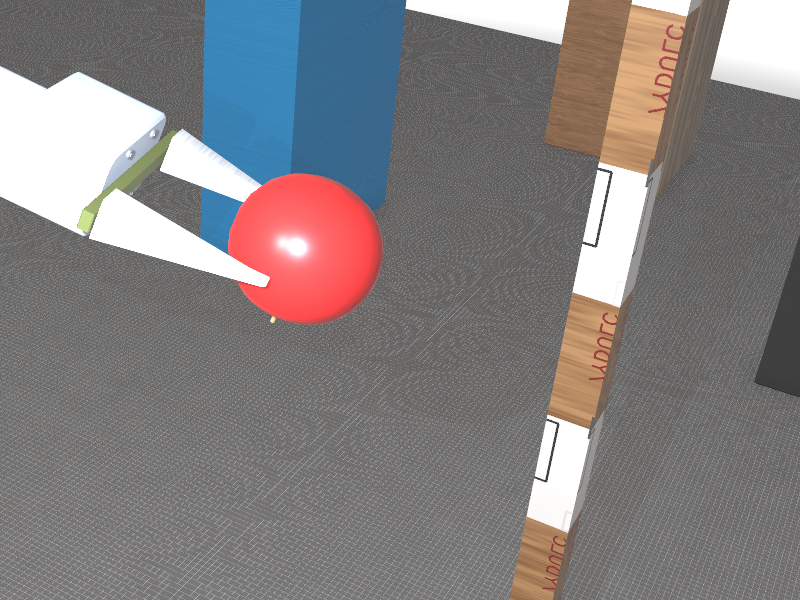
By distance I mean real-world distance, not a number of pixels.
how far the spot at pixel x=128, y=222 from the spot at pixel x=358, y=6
About 2.03 m.
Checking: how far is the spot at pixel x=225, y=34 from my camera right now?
About 2.32 m.
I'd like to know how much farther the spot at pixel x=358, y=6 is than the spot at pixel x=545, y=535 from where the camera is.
About 1.24 m.
